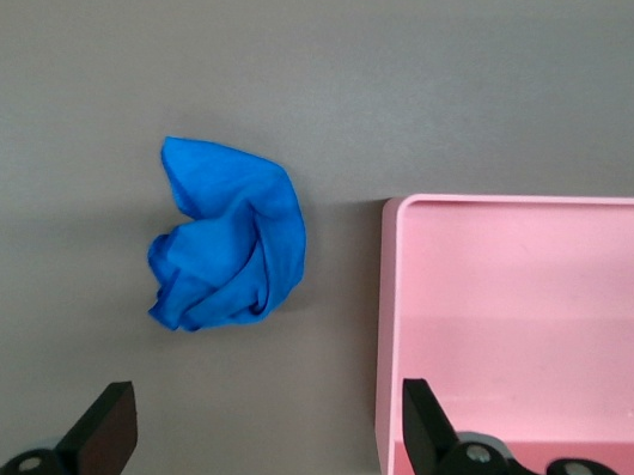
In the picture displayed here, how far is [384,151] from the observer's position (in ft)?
1.281

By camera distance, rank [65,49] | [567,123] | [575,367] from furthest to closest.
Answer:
[575,367] → [567,123] → [65,49]

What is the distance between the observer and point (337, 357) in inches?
16.44

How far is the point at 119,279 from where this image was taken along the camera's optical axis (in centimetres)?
40.0

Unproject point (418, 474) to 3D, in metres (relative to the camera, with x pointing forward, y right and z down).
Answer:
(0.134, 0.028, 0.067)

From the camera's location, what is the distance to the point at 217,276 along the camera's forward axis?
36.3cm

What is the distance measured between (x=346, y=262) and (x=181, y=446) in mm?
228

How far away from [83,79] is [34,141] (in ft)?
0.222

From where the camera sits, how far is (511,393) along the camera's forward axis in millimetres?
425

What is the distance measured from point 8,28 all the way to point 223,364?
336 millimetres

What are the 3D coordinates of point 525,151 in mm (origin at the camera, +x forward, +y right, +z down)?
(394, 176, -73)

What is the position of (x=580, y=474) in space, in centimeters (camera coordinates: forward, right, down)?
(9.8, 5.4, 4.8)

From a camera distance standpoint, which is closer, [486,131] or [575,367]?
[486,131]

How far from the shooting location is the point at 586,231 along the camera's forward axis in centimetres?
40.5

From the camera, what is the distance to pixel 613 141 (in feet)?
1.299

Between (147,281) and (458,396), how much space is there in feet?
0.968

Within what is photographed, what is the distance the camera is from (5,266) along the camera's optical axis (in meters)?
0.392

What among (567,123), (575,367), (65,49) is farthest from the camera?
(575,367)

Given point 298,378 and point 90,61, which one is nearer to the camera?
point 90,61

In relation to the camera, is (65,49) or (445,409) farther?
(445,409)

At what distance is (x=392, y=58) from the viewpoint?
378 millimetres

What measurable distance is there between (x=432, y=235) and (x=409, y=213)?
0.089 ft

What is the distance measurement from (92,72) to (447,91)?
0.295 metres
